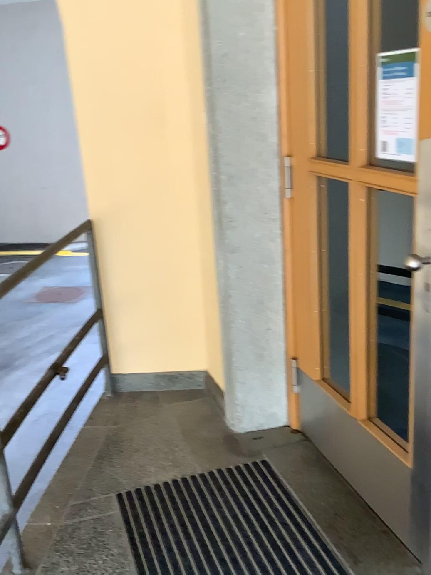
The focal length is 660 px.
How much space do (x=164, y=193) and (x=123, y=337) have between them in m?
0.79

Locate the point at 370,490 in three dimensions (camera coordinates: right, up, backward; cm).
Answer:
(57, -74, -241)

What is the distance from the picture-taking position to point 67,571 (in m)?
2.17

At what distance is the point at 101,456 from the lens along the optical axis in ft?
9.59

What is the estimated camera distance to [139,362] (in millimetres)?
3520

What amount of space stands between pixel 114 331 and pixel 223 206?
1.06 metres

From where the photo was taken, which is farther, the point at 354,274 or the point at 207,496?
the point at 207,496

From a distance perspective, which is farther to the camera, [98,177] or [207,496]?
[98,177]

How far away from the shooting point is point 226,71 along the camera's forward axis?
2.54m

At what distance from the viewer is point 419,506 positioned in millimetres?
2086

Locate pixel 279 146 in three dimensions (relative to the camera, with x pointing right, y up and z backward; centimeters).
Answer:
(25, 55, -264)

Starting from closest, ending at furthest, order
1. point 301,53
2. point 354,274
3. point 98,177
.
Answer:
point 354,274, point 301,53, point 98,177

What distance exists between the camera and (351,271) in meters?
2.21

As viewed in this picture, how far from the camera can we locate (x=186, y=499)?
8.32ft

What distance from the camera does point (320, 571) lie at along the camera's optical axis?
6.90 feet

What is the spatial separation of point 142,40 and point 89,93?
0.34 m

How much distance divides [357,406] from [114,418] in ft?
4.54

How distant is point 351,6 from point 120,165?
4.88 ft

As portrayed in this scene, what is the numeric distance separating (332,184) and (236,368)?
3.08ft

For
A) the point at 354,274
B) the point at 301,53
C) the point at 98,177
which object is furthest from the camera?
the point at 98,177

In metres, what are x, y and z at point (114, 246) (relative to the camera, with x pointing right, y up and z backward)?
(-0.51, 0.20, -3.31)

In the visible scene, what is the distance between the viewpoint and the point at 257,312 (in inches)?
111
